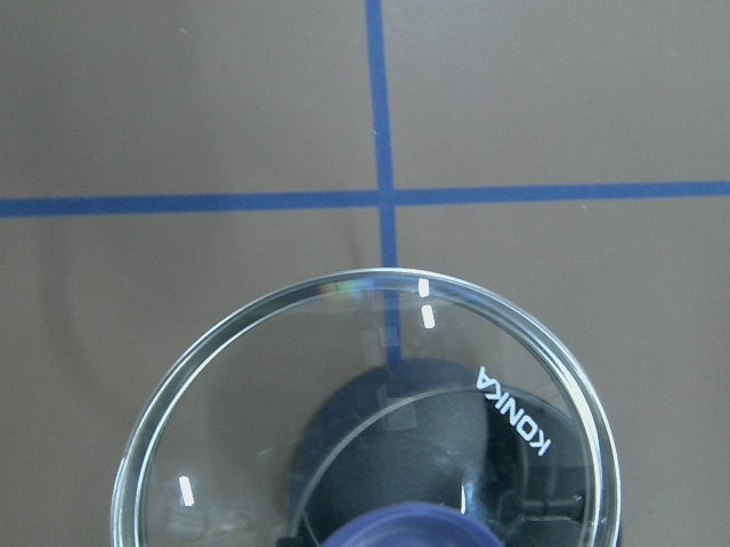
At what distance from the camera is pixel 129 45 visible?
0.29 m

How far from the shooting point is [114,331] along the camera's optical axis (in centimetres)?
30.4

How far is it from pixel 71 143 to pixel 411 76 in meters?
0.20

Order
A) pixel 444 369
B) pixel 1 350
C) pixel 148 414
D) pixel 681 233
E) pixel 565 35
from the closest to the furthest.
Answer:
1. pixel 148 414
2. pixel 444 369
3. pixel 1 350
4. pixel 565 35
5. pixel 681 233

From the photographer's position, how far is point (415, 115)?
32.4cm

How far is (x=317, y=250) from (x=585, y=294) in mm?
180

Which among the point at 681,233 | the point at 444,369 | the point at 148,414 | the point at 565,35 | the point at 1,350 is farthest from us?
the point at 681,233

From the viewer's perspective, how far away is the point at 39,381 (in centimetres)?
29.9

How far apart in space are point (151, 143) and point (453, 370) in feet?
0.69

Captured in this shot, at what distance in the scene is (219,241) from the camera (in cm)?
31.0

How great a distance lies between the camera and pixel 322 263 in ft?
1.06

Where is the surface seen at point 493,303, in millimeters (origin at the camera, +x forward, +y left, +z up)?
(213, -52, -11)

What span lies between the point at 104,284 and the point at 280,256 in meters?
0.10

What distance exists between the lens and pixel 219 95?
30.4 cm

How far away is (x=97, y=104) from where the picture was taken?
11.56 inches

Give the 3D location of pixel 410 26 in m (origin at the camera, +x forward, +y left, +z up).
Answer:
(0.319, -0.027, 0.150)

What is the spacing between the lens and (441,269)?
0.34 metres

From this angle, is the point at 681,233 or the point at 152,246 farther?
the point at 681,233

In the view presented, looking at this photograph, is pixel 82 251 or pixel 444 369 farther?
pixel 82 251

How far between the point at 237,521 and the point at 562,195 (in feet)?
0.88

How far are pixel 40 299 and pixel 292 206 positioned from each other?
0.15m

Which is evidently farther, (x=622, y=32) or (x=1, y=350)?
(x=622, y=32)

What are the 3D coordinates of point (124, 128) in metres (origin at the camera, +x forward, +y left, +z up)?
(0.297, 0.135, 0.083)
